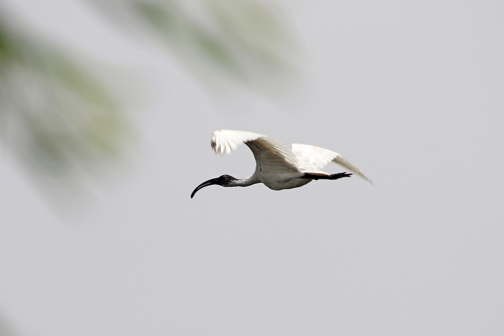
How far is it from the white bird near column 276, row 161 over to the spot at pixel column 51, row 70? (in m) Just the number.
2.43
Check if the spot at pixel column 51, row 70 is closer to camera than the white bird near column 276, row 161.
yes
Nearer to camera: the spot at pixel column 277, row 183, or the spot at pixel column 69, row 146?
spot at pixel column 69, row 146
What's the camera's distance to the spot at pixel column 51, row 151? (in m) Just the number.
2.09
Distance of the spot at pixel column 69, row 146 relative to the spot at pixel column 277, row 183? (in m) Just the number.
2.49
